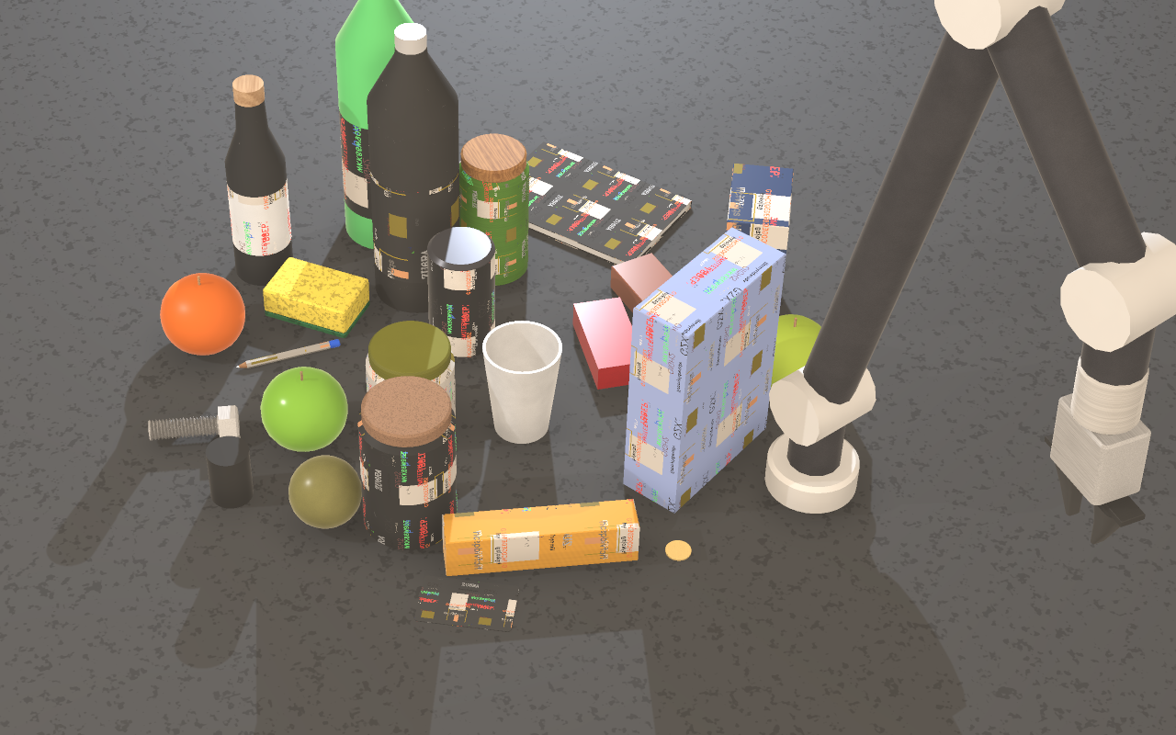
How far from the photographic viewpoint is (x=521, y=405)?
6.678ft

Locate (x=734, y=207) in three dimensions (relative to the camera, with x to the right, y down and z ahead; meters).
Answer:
(0.142, -0.155, 2.101)

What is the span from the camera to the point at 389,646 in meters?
1.887

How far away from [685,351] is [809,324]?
26.5cm

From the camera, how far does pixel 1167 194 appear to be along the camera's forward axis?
2.399 meters

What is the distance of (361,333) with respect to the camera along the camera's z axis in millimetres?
2188

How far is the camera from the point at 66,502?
78.87 inches

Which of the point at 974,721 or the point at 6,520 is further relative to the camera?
the point at 6,520

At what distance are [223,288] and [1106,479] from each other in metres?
0.896

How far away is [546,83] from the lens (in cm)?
252.2

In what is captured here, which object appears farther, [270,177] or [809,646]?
[270,177]

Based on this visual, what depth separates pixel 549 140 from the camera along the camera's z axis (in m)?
2.440

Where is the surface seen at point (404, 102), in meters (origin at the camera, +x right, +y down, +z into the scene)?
(-0.173, -0.250, 2.052)

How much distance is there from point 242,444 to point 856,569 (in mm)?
572

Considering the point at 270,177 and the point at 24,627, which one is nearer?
the point at 24,627

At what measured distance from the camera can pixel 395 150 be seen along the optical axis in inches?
81.84

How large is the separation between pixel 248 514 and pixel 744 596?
1.513 feet
